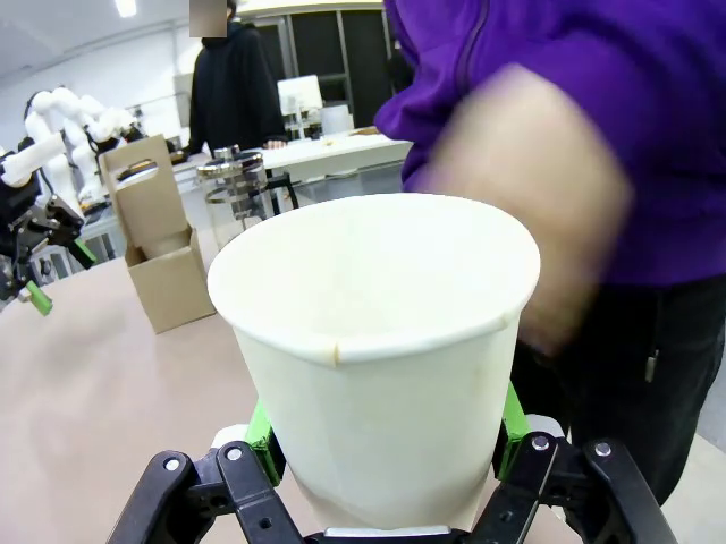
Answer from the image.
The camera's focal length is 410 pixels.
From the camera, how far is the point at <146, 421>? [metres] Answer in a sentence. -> From the viewpoint of this photo, the point at <146, 421> is 0.32m away.
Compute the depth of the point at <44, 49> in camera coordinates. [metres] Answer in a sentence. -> The scene depth at the point at <44, 49> is 3.68m.
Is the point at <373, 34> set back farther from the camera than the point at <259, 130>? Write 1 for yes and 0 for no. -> 1
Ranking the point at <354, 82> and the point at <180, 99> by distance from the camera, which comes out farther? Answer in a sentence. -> Between the point at <354, 82> and the point at <180, 99>, the greater distance from the camera belongs to the point at <354, 82>.
